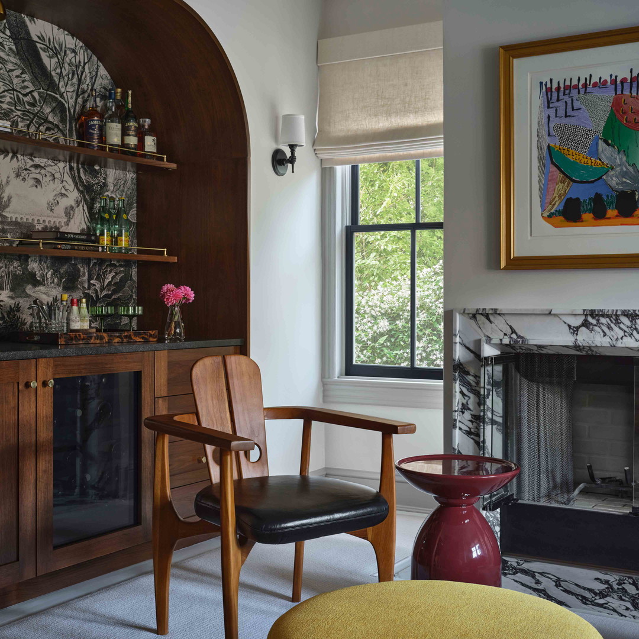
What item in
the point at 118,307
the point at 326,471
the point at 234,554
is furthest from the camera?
the point at 326,471

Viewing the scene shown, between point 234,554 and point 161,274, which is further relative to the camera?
point 161,274

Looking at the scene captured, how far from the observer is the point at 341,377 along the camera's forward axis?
425cm

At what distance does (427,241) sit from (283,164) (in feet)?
3.07

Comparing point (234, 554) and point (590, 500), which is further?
point (590, 500)

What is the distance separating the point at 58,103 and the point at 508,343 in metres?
2.30

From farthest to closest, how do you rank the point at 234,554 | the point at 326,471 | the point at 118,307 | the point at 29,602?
the point at 326,471
the point at 118,307
the point at 29,602
the point at 234,554

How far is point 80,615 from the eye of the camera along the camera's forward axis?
249 centimetres

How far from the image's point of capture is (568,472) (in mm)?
2801

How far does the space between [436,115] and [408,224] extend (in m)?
0.62

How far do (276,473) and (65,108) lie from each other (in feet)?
6.80

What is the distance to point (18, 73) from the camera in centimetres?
312

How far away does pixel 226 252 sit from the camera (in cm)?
349

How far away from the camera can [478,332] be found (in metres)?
2.75

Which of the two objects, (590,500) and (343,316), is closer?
(590,500)

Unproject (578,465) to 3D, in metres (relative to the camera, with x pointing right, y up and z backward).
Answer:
(1.02, -0.57, -2.79)

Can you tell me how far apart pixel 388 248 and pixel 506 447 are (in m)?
1.67

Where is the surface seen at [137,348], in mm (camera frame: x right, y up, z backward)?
(-732, -116, -2861)

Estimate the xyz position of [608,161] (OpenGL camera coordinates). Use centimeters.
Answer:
(103, 56, -254)

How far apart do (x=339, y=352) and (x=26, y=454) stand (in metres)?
2.13

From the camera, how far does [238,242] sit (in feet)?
11.3

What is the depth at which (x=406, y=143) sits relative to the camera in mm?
3904

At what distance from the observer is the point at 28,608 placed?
2.54 meters
